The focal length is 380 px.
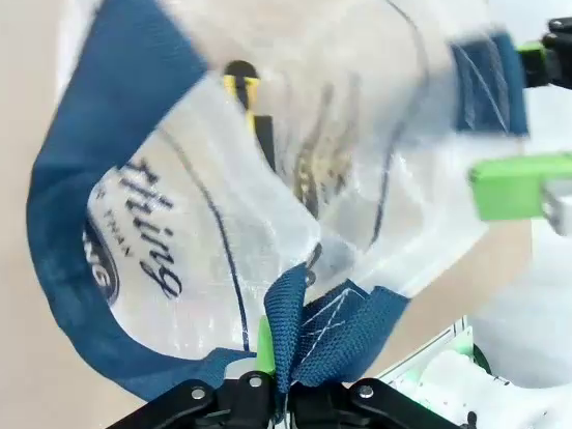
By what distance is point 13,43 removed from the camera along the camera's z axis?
0.273 m

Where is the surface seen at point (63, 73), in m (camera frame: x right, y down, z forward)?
(-0.214, -0.138, 0.300)

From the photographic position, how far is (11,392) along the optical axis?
29.6 centimetres

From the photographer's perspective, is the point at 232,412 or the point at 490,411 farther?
the point at 490,411

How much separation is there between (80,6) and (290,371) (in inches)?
14.97

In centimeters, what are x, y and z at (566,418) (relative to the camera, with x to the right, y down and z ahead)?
(48.7, 35.0, 44.8)

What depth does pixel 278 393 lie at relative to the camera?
10.2cm

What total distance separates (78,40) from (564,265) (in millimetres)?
992

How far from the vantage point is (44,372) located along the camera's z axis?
313mm

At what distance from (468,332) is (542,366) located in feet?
0.810

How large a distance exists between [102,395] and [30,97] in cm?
31.5

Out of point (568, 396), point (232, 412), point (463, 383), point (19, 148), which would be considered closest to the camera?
point (232, 412)

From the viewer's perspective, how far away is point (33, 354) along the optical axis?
0.308 meters

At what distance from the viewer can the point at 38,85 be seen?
291mm

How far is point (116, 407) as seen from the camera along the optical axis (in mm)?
348

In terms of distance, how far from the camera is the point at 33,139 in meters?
0.296

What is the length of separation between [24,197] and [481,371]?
81.1cm

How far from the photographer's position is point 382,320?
111mm

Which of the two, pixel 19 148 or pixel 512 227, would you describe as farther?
pixel 512 227

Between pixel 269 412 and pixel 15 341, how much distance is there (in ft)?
1.160

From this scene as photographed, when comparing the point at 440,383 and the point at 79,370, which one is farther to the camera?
the point at 440,383

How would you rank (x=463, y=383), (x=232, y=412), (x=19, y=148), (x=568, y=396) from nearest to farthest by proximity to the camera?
(x=232, y=412) → (x=19, y=148) → (x=568, y=396) → (x=463, y=383)

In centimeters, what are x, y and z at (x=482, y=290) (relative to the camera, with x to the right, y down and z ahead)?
(33.4, 12.8, 56.9)
